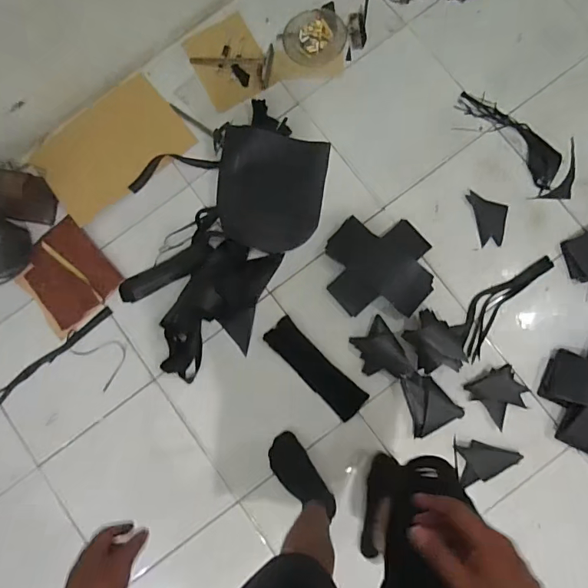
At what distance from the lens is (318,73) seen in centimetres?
123.1

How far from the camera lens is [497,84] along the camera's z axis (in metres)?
1.19

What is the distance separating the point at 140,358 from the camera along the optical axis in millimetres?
1189

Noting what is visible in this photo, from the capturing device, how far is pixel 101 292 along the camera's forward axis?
1200 millimetres

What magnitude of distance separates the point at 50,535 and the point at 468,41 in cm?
179.1

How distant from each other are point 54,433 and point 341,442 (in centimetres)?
78.7

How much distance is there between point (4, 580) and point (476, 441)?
1.29m

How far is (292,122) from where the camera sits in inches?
48.17

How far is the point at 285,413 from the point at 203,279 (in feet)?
1.41

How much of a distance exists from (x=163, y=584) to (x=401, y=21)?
1650 mm

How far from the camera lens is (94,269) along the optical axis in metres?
1.21

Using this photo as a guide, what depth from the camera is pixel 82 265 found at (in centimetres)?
120.7

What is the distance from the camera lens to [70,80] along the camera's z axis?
1.28 m

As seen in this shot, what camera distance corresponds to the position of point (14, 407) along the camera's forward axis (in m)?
1.18

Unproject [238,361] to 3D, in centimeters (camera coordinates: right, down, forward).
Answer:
(-15.3, 18.7, 118.5)

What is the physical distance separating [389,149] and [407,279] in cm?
37.4

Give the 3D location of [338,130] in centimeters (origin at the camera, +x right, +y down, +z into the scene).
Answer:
(12.7, -46.2, 122.0)

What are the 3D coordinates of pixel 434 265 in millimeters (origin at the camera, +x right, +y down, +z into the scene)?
(380, -76, 1162)
